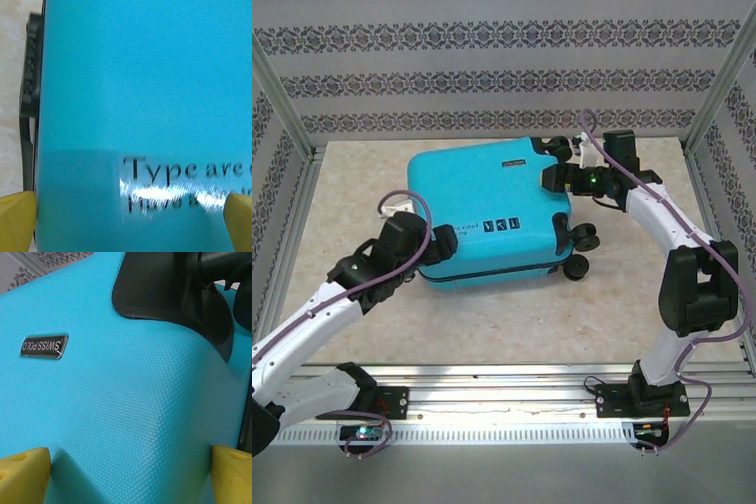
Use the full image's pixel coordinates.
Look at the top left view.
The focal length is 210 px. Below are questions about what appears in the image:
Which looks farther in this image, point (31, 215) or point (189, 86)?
point (189, 86)

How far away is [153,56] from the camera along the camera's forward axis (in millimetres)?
115

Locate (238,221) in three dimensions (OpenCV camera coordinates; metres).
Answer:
(0.046, 0.039, 0.083)

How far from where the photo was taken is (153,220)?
9.5 cm

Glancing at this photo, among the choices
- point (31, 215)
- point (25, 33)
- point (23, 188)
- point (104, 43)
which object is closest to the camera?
point (31, 215)

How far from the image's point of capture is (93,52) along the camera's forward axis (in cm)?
10.8

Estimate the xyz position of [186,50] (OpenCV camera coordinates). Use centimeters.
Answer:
(3.6, -4.5, 12.2)

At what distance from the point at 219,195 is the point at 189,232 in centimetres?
2.5

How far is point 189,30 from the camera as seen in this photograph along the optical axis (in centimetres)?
12.6

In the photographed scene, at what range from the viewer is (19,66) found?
1.032ft

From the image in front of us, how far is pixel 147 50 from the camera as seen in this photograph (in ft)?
0.376

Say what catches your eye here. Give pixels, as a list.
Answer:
- black strip [30, 105]

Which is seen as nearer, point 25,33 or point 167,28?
point 167,28

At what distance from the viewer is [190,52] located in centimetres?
12.2

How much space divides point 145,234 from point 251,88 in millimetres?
106

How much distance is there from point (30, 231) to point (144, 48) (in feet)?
0.347

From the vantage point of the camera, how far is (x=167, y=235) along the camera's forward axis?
0.095 metres

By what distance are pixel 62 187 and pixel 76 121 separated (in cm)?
3.1
